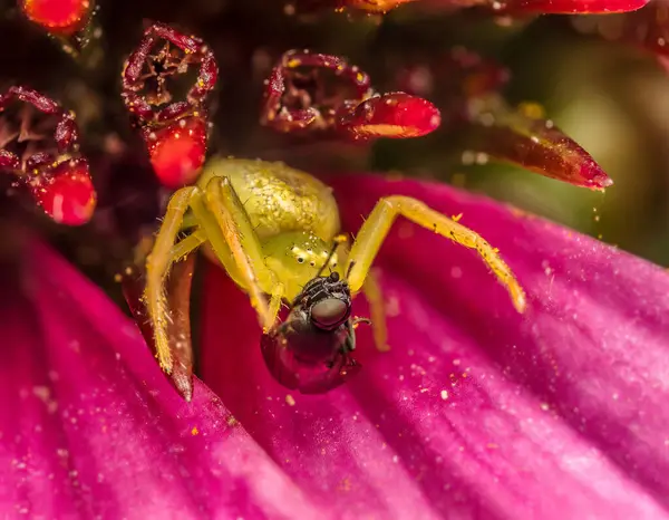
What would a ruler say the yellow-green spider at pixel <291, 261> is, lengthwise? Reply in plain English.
1.2cm, roughly.
